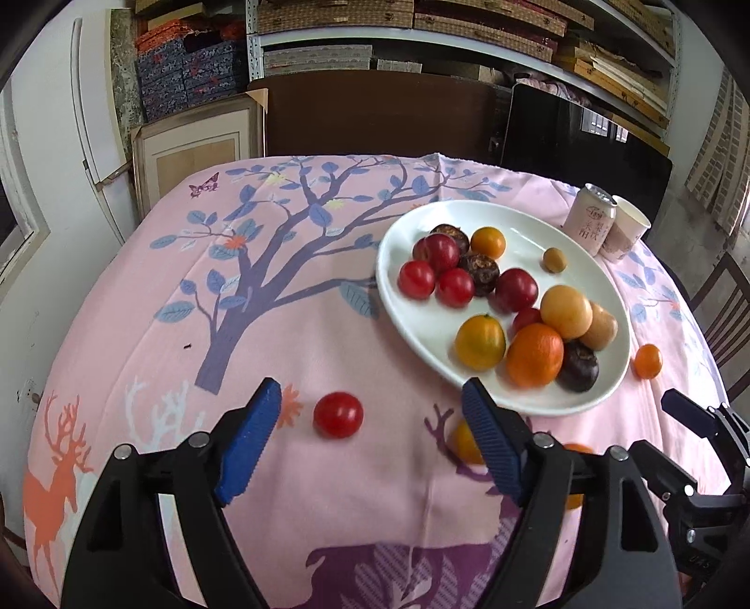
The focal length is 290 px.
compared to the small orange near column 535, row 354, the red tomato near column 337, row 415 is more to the left in this shot.
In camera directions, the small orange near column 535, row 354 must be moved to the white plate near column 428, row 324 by 0.06 metres left, 0.02 metres up and 0.06 metres forward.
